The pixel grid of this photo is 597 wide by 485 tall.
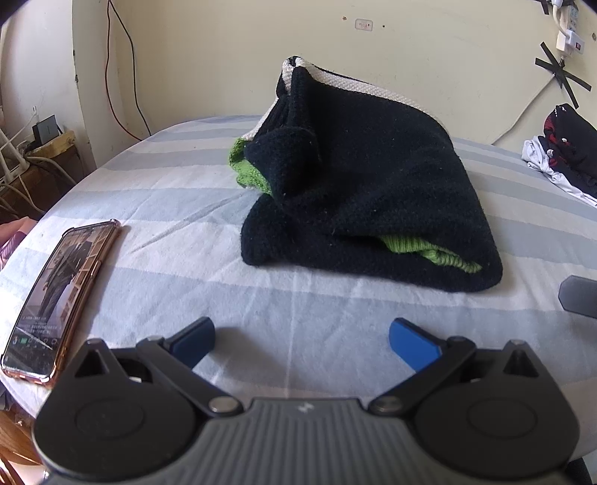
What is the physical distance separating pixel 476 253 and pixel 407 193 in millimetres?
58

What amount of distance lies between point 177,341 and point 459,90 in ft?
2.132

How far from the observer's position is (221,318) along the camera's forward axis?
0.156 m

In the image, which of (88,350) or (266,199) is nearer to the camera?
(88,350)

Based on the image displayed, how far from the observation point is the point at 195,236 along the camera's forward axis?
0.695 ft

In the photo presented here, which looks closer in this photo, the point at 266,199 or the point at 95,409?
the point at 95,409

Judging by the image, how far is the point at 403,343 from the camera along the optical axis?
0.407 feet

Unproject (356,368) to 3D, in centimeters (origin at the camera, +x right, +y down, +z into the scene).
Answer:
(2.7, 6.1, 13.4)

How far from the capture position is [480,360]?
0.258 ft

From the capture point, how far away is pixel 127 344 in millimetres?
136

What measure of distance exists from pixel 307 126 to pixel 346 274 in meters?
0.115

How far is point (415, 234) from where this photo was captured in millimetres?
156

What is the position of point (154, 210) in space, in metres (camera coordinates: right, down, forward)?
(-0.148, -0.040, 0.242)

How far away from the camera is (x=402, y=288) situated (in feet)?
0.568

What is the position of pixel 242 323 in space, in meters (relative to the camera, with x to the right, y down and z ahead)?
(-0.036, 0.041, 0.154)

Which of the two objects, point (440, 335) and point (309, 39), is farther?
point (309, 39)

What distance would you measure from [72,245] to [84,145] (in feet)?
1.457

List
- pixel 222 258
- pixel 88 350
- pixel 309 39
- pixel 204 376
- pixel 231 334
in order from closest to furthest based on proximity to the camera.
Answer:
pixel 88 350
pixel 204 376
pixel 231 334
pixel 222 258
pixel 309 39

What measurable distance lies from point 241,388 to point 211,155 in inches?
12.42

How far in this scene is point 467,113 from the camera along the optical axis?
482mm

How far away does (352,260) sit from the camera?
0.555 ft

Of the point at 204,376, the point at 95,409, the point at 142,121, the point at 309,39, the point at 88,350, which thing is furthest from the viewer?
the point at 142,121

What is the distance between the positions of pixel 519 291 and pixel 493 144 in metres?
0.530
